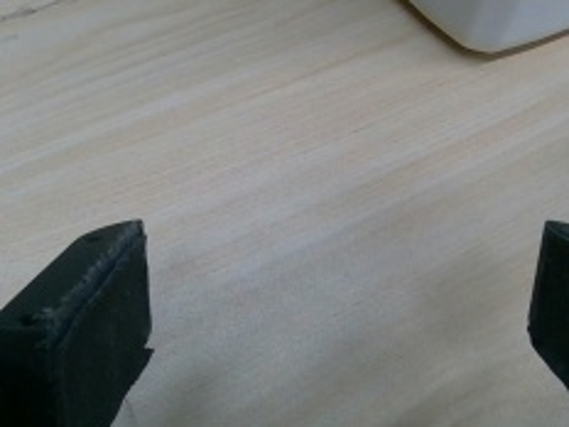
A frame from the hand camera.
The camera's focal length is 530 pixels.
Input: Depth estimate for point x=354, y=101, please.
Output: Depth: 169 millimeters.
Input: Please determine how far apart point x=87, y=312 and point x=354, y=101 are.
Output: It comes to 120 millimeters.
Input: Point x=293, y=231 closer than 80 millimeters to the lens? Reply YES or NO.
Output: NO
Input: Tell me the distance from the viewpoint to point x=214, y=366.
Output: Close to 123 millimeters.
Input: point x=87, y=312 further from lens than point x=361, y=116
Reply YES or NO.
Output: NO
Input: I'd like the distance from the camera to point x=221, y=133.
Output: Point x=221, y=133 sits about 161 millimeters away.
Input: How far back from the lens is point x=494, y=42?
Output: 168 millimeters.
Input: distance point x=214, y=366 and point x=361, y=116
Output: 88 millimeters or so.
